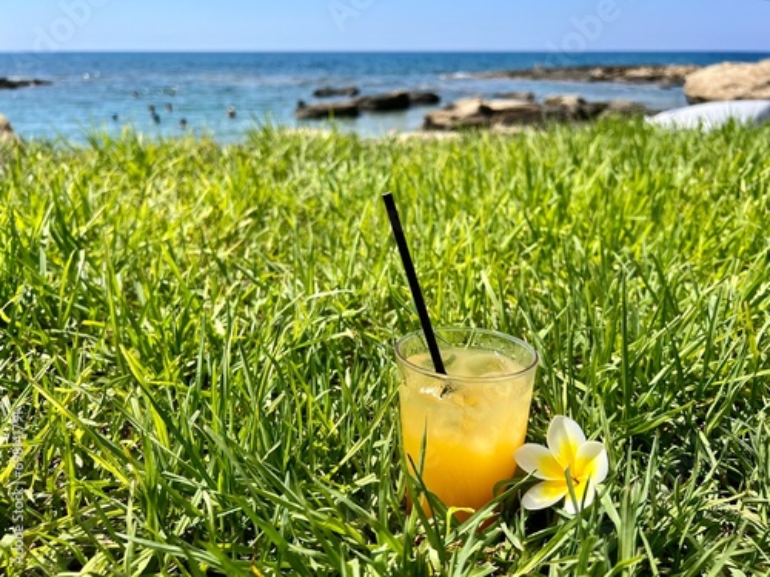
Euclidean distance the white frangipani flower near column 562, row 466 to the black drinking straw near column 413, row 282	143 mm
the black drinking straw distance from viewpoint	628 mm
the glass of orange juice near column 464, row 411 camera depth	602 mm
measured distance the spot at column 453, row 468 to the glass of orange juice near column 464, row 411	41 mm
